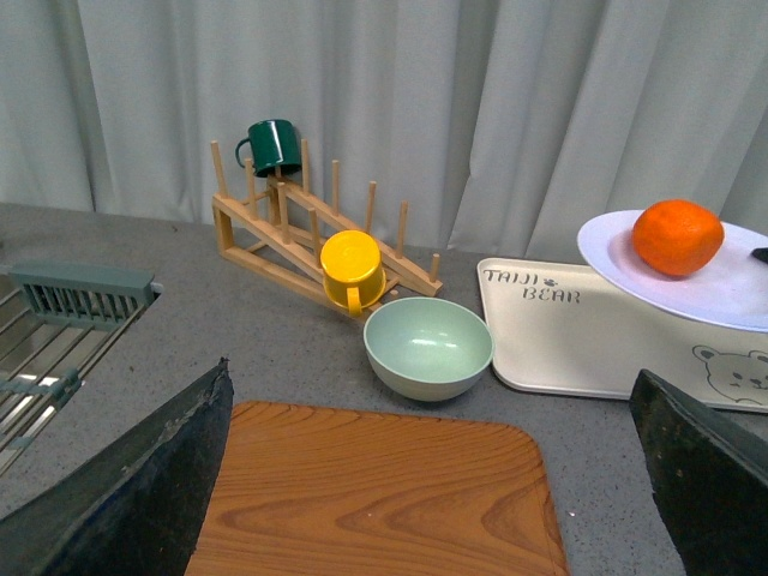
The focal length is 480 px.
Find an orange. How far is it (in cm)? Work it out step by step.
Pixel: (678, 234)
Edges: (642, 213), (710, 259)
Span in pixels = sqrt((710 - 642)**2 + (259 - 213)**2) = 82 px
Physical span ~ 7.5 cm
Distance from the camera = focal length * physical span / span in pixels = 480 * 7.5 / 82 = 43.9 cm
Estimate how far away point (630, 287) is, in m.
0.44
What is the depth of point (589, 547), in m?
0.37
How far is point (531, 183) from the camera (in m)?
0.71
